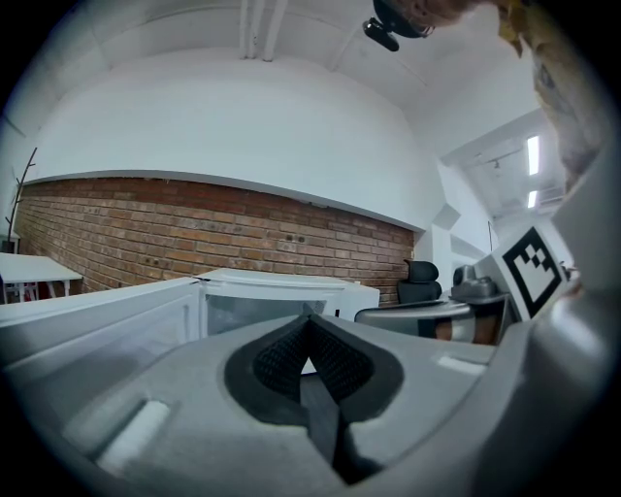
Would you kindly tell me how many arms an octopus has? An octopus has eight arms.
Depth check: is the spot @ (290, 291) in front of point (371, 150) from the camera's point of view? (yes/no) yes
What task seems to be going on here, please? A gripper seems to be working near an open white appliance, though the exact task isn't clear.
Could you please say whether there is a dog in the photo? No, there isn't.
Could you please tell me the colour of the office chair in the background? Black
